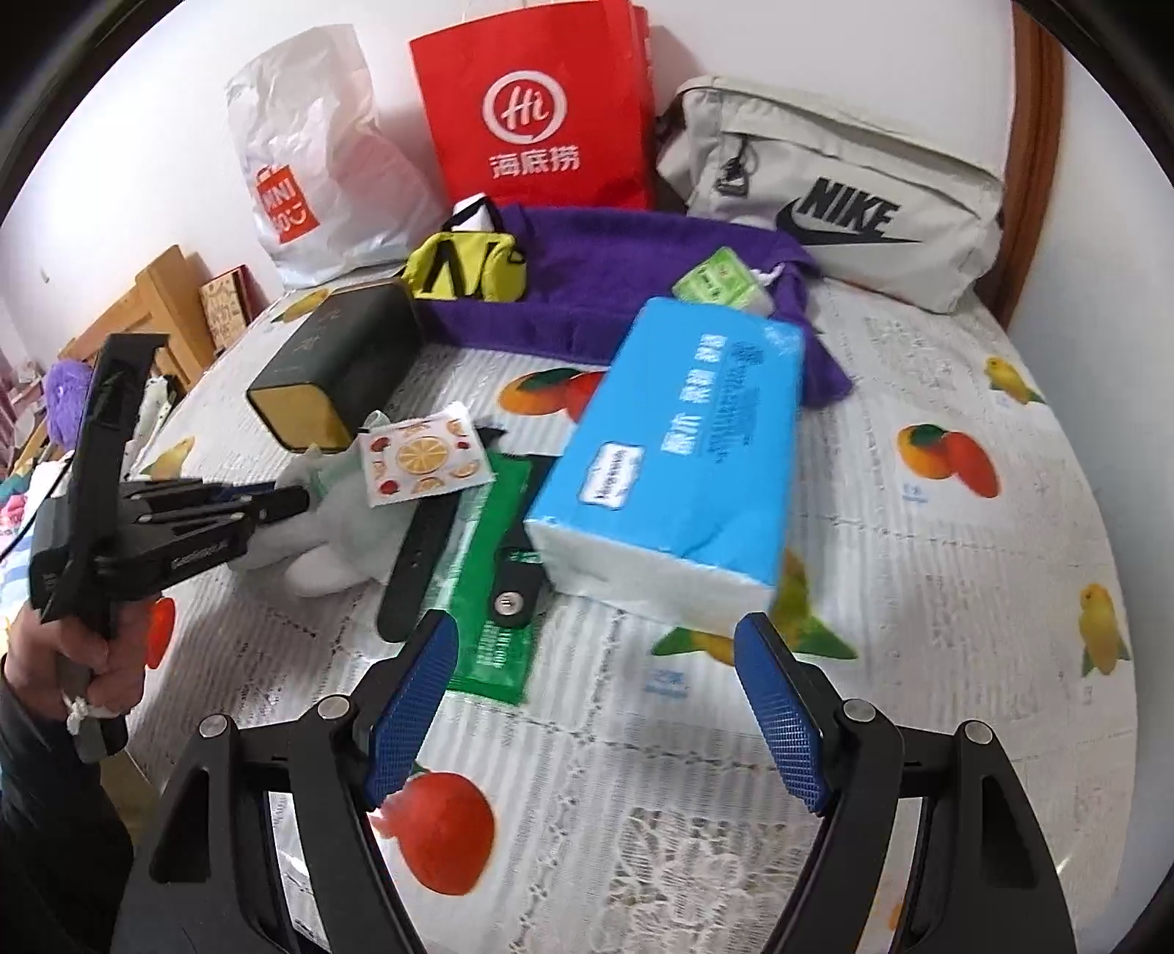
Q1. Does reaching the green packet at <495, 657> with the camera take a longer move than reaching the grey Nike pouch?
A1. no

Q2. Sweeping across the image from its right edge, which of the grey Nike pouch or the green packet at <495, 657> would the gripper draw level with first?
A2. the grey Nike pouch

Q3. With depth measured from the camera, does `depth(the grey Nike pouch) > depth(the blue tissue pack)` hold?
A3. yes

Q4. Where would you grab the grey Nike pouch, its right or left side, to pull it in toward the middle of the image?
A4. left

